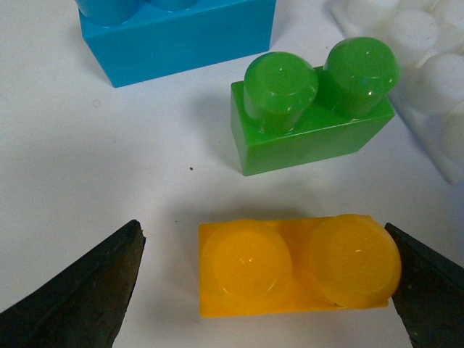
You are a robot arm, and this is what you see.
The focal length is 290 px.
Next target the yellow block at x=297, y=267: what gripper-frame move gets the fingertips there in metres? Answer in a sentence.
Travel 0.010 m to the right, 0.002 m down and 0.016 m back.

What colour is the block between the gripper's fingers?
Orange

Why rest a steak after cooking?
Resting helps the meat keep more of its juices when it is cut.

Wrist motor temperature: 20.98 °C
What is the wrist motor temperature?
20.98 °C

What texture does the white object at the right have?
It is covered in rounded bumps.

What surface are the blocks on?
They are on a plain, pale surface.

